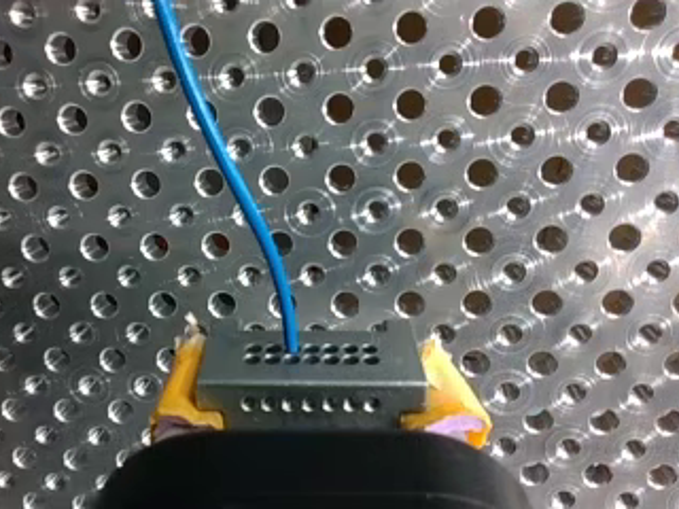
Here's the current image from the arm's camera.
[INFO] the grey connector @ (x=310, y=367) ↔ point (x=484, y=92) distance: 10 cm
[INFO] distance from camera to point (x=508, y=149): 18 cm
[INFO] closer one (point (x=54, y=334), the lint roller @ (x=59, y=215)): not in frame
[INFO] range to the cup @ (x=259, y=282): not in this picture
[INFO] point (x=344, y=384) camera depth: 12 cm
